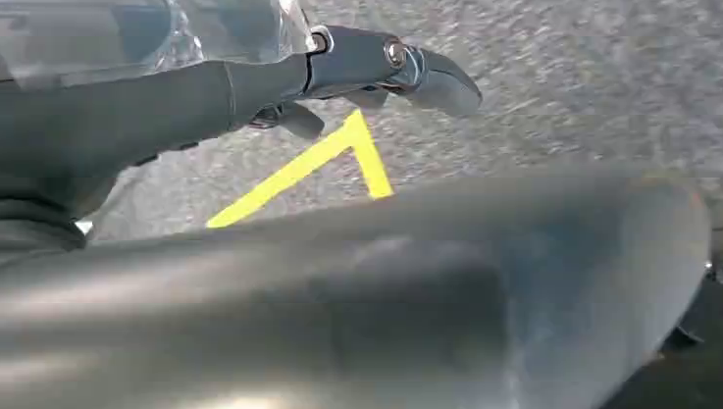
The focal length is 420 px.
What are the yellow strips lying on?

They are on the speckled grey floor.

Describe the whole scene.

A dark grey robotic hand with jointed fingers reaches in from the left above a speckled grey surface with yellow strips on it. A large, smooth, dark grey part fills the lower half of the view. Some clear, shiny plastic covers part of the hand at the upper left.

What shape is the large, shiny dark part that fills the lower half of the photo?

It is long and roughly cylindrical, with a rounded end on the right.

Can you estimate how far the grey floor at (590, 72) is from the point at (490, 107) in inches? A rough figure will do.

About 4 in.

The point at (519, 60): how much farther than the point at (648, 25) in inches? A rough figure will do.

About 2 in.

